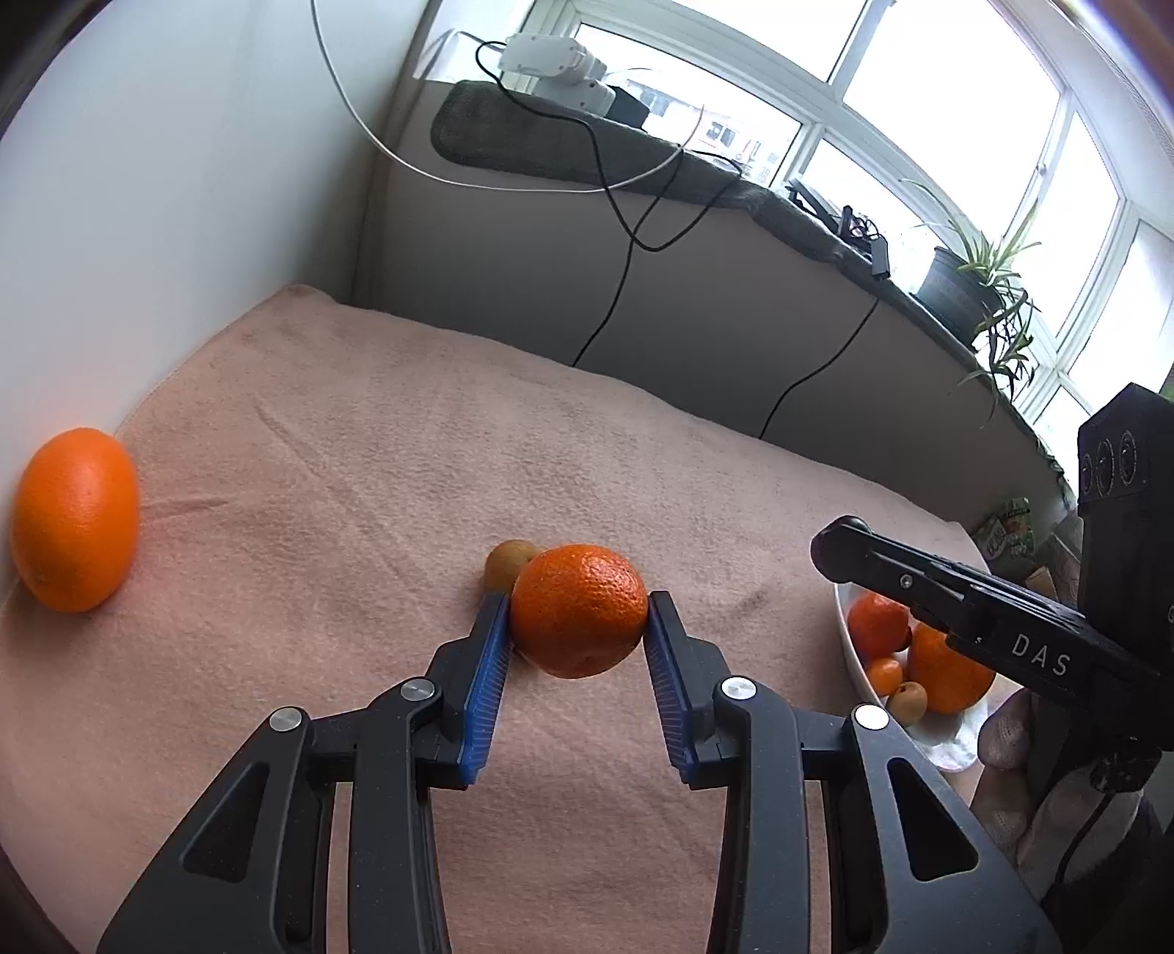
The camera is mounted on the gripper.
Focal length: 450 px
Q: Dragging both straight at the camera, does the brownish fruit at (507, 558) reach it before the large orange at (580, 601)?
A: no
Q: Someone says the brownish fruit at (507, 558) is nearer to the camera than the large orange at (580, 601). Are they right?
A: no
